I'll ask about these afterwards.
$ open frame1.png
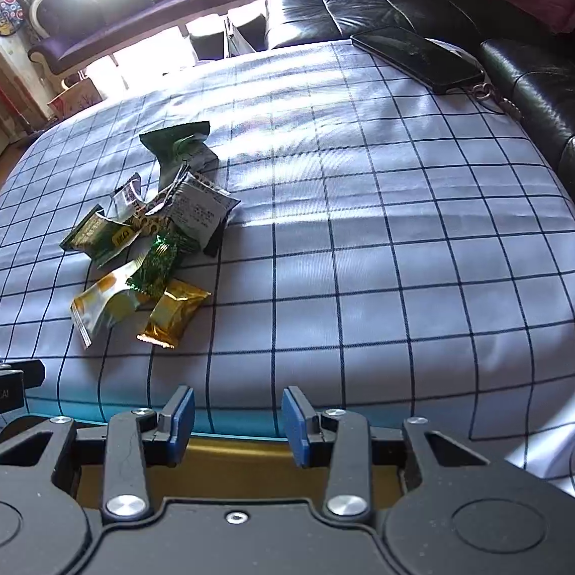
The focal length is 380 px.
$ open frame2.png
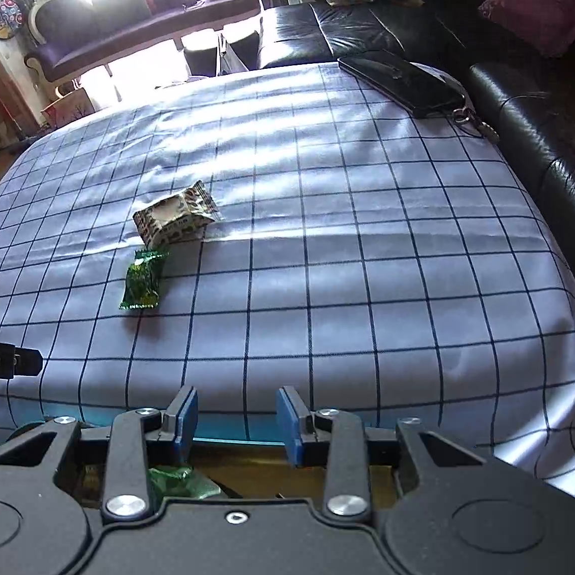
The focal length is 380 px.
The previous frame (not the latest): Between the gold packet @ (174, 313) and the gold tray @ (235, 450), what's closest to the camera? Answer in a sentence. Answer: Between the gold packet @ (174, 313) and the gold tray @ (235, 450), the one more in the foreground is the gold tray.
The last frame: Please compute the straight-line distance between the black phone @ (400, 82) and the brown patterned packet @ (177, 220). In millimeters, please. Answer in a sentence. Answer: The segment joining the black phone @ (400, 82) and the brown patterned packet @ (177, 220) has a length of 304 millimeters.
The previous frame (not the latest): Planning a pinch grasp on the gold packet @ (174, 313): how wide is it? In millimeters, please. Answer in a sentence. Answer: The real width of the gold packet @ (174, 313) is roughly 25 millimeters.
